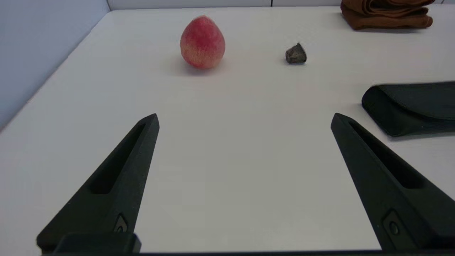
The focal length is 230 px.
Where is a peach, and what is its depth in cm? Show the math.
Position in the image: (203, 45)
Opposite edges: (189, 64), (216, 24)
Size in pixels = sqrt((216 - 189)^2 + (64 - 24)^2) = 48 px
Real size ≈ 7.4 cm
Distance = focal length * real size / size in pixels = 230 * 7.4 / 48 = 35.5 cm
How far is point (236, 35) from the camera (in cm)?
47.7
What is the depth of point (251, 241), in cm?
21.2
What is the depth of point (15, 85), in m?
0.346
